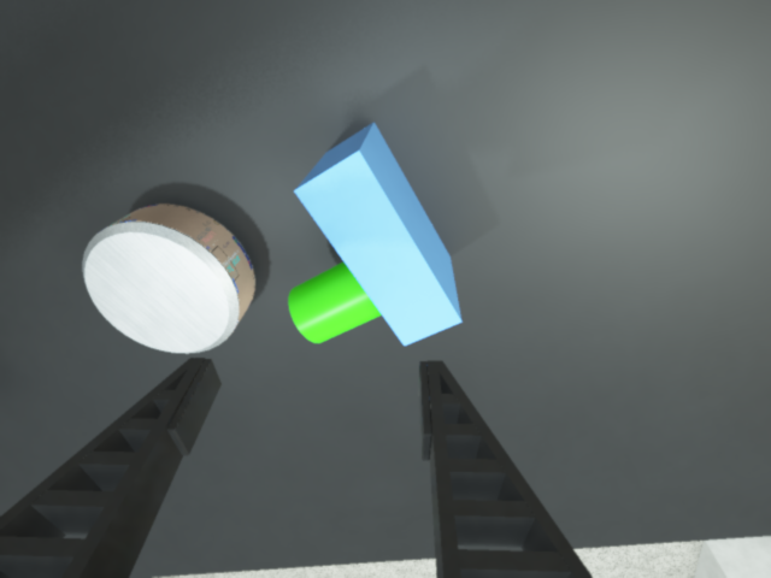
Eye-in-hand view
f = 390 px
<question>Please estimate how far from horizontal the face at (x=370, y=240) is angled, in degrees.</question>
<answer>~0 deg</answer>
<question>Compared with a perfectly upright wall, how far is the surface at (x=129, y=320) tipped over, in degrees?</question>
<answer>~90 deg</answer>
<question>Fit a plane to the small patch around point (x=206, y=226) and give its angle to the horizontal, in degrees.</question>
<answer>~90 deg</answer>
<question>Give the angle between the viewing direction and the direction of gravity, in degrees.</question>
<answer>~32 deg</answer>
